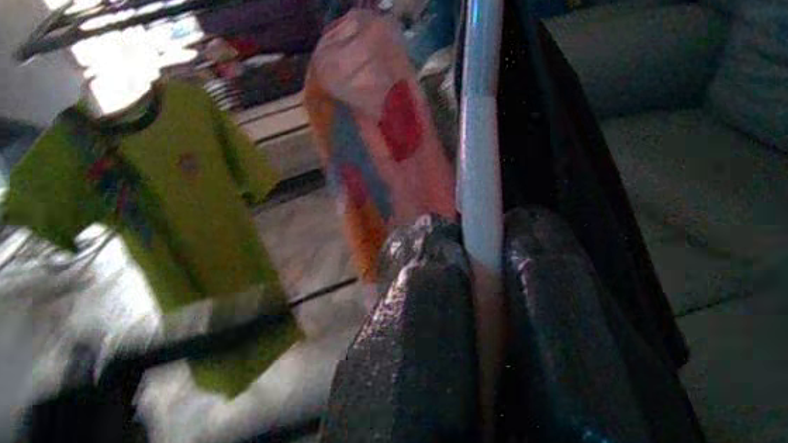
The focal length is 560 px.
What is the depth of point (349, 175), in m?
0.809
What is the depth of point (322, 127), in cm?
77.0
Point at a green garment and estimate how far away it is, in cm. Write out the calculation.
Location: (173, 184)
Edge pixels: (134, 258), (218, 112)
Span in pixels = sqrt((218 - 134)^2 + (258 - 112)^2) = 168 px
Real span ≈ 26.2 cm
Depth = focal length * real span / span in pixels = 560 * 26.2 / 168 = 87.3 cm
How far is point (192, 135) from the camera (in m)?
0.887
